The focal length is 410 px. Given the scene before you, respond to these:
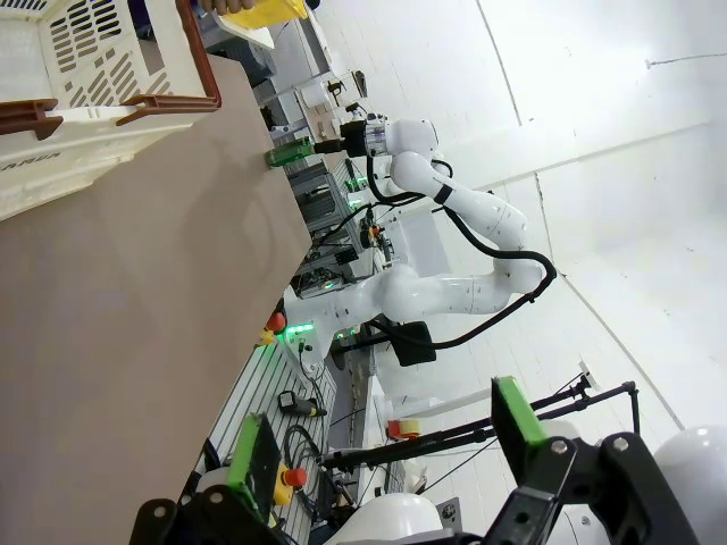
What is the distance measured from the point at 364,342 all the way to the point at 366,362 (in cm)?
27.6

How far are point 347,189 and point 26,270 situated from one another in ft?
8.699

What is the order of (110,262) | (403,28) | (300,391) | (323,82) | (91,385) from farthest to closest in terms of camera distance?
(403,28) > (323,82) > (300,391) > (110,262) > (91,385)

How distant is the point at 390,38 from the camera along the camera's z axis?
3842 mm

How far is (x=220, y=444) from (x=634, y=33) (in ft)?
17.959

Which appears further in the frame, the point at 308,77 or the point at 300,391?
the point at 308,77

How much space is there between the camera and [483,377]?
3794 mm

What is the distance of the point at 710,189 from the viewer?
4138mm

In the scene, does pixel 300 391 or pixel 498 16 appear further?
pixel 498 16

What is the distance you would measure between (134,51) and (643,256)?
5.349m

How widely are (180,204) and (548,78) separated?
15.154ft

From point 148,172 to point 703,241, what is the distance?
222.49 inches

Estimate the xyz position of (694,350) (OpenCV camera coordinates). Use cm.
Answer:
(284.8, 49.6, 280.2)

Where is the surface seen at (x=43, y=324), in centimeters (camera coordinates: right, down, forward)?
(-30.1, 2.8, 29.2)

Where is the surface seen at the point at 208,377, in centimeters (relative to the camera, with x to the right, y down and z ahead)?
(-23.0, 11.8, 54.2)

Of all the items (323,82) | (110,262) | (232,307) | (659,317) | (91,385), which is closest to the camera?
(91,385)

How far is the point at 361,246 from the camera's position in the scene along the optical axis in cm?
277.2

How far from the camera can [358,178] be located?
3227mm

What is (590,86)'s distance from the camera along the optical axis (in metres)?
3.845

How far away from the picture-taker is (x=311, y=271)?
305.0cm

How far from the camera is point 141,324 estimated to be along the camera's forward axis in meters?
0.434

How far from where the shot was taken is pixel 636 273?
13.430 ft

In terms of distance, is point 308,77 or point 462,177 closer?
point 308,77
